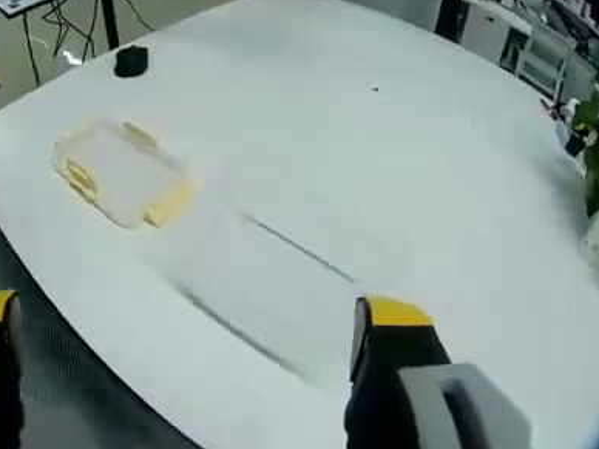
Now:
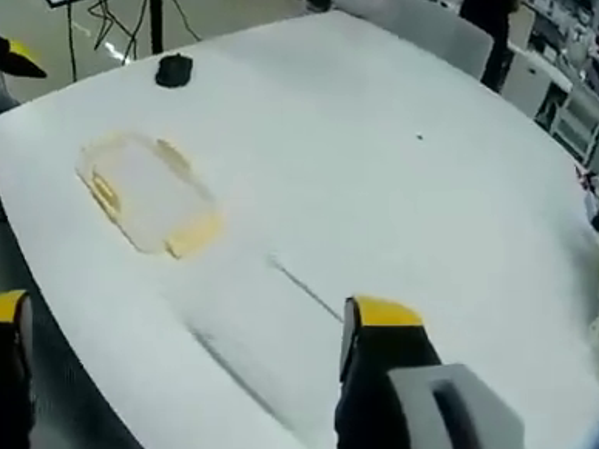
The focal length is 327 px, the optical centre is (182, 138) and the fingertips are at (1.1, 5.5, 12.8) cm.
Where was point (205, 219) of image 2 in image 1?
[177, 188]
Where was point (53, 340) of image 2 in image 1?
[51, 322]
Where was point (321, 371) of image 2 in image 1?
[315, 312]
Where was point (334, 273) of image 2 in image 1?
[312, 223]
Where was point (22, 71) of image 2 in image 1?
out of view
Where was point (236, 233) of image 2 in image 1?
[210, 197]
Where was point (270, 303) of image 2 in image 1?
[253, 256]
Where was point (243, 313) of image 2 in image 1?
[227, 269]
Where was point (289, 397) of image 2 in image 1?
[287, 340]
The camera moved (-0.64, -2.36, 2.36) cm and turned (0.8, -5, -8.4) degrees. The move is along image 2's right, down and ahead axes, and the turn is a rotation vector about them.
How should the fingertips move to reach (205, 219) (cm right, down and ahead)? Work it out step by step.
In image 1: (177, 188)
Lens distortion: too large to triangulate
Depth by eye ≈ 34.7 cm
Right of the camera ≈ 2.5 cm
Down from the camera ≈ 8.9 cm
Offset = (right, down, depth) - fingertips = (2.5, 8.9, 34.7) - (1.1, 5.5, 12.8) = (1.4, 3.4, 21.9) cm
Between the fingers? no
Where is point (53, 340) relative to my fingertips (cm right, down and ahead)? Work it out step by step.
In image 1: (51, 322)
Lens distortion: too large to triangulate
Depth by eye ≈ 25.0 cm
Right of the camera ≈ -12.4 cm
Down from the camera ≈ 19.3 cm
Offset = (right, down, depth) - fingertips = (-12.4, 19.3, 25.0) - (1.1, 5.5, 12.8) = (-13.5, 13.8, 12.2) cm
Between the fingers? no
